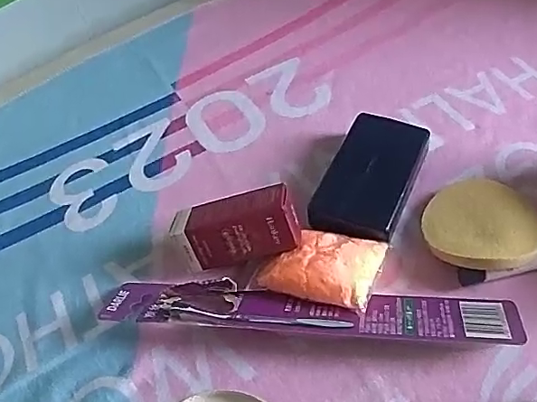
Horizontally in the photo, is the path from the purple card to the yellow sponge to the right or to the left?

Right

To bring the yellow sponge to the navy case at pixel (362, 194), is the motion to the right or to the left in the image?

Left

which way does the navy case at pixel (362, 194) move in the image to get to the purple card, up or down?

Down

